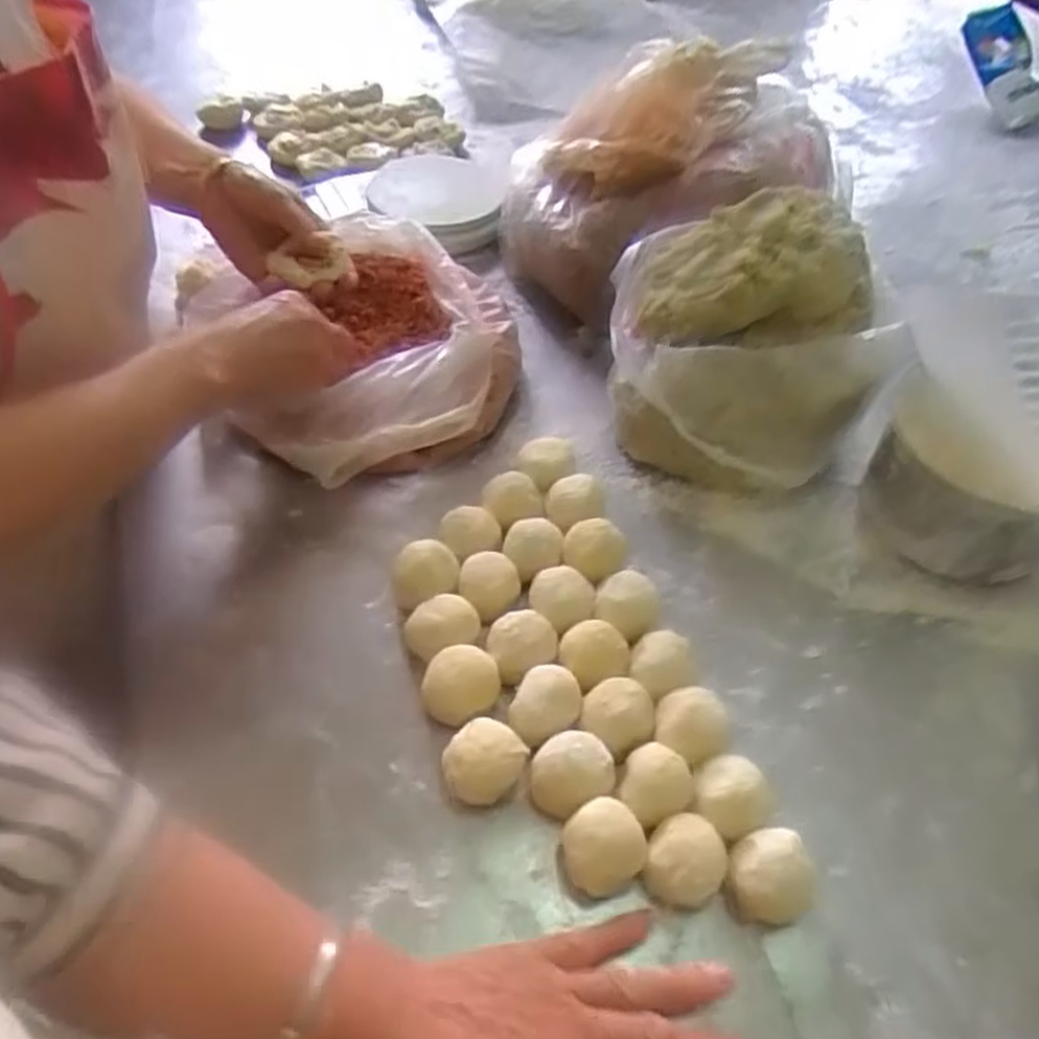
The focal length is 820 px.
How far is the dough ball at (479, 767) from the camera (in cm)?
46.1
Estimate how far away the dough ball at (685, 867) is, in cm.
43.2
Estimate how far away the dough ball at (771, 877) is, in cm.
42.9
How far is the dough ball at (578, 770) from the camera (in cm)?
45.9
